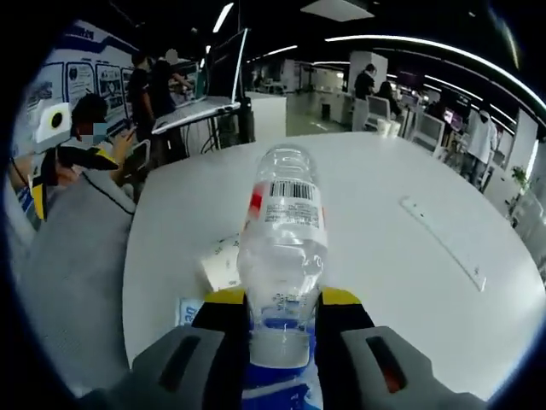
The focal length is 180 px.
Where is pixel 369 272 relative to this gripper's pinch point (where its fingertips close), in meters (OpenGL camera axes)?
(0.118, -0.039, -0.102)

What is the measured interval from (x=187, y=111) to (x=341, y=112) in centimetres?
412.2

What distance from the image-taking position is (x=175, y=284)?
0.685 feet

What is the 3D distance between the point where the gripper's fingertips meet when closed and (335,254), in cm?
14.7

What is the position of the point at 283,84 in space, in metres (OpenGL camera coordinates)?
(0.060, 3.483, -4.234)

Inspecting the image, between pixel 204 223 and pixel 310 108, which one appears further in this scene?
pixel 310 108

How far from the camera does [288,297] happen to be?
8.5cm

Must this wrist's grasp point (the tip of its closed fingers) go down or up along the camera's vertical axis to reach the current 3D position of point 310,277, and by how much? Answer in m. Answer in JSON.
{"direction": "up", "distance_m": 0.020}

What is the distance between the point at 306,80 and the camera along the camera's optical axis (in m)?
4.245

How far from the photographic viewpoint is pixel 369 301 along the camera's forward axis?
19.5 centimetres

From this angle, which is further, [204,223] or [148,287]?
[204,223]

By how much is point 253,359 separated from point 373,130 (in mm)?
3107

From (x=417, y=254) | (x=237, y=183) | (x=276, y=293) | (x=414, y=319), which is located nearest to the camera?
(x=276, y=293)

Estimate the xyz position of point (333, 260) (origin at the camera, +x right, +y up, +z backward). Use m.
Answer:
(0.077, -0.076, -0.250)

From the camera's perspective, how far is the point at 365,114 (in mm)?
2573

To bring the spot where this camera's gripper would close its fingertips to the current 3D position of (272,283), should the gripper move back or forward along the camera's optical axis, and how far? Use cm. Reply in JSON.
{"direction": "back", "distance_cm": 4.0}

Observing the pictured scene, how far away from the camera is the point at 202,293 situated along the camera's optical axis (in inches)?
8.04

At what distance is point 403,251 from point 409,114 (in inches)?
138.18

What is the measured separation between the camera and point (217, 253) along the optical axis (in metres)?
0.180

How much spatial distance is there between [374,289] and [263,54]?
211.48 inches

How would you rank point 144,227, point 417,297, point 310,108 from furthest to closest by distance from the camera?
1. point 310,108
2. point 144,227
3. point 417,297

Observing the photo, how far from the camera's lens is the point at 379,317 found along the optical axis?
0.177 meters

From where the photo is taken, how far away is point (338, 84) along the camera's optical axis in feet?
13.365

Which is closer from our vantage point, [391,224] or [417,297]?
[417,297]

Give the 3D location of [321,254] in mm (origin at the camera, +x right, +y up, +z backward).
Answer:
(21, -25, -93)

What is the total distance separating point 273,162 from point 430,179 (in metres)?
0.606

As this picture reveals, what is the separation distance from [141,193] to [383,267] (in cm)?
56.6
